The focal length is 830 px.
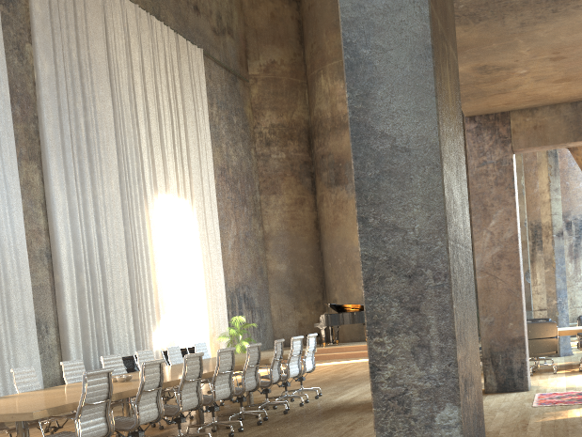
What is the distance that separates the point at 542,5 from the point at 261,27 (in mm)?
20999

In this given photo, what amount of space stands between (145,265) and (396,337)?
1529cm

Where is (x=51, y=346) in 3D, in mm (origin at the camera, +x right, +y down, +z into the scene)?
(-4399, 2349, 15384)

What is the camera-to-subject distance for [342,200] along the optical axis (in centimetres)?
2641

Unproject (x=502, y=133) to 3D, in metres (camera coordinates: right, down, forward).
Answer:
(2.90, -1.15, 11.53)

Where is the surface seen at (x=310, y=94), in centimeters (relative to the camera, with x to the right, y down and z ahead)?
(68, -393, 2805)

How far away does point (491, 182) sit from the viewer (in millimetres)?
11522

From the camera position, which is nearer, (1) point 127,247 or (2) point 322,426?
(2) point 322,426

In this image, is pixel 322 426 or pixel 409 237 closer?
pixel 409 237

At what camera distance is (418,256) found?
4.04m

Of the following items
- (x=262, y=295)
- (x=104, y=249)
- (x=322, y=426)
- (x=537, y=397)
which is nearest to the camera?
(x=322, y=426)

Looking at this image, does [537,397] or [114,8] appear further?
[114,8]

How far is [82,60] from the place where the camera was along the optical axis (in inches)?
696

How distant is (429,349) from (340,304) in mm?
22573

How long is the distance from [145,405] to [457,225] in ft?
14.6

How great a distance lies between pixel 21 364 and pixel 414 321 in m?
11.6

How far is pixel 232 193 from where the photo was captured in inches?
983

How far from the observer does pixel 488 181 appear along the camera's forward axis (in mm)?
11530

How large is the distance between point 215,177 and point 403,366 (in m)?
20.2

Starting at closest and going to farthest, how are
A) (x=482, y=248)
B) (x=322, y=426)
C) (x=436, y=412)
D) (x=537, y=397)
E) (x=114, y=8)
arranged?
(x=436, y=412) → (x=322, y=426) → (x=537, y=397) → (x=482, y=248) → (x=114, y=8)

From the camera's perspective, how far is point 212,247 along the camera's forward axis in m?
22.6

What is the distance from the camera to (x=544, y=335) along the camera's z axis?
13.1 meters

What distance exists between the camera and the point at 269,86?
91.1ft
